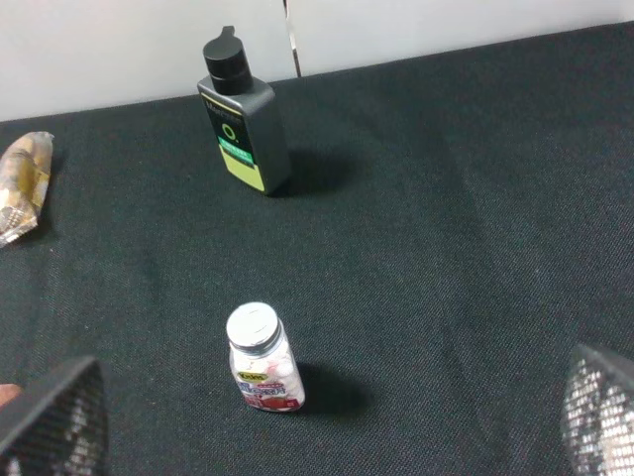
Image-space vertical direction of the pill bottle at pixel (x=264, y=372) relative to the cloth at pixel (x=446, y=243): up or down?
down

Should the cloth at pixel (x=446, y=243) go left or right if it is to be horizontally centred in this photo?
left

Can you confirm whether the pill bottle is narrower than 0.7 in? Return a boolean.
false

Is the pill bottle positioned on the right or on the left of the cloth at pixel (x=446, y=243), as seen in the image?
left

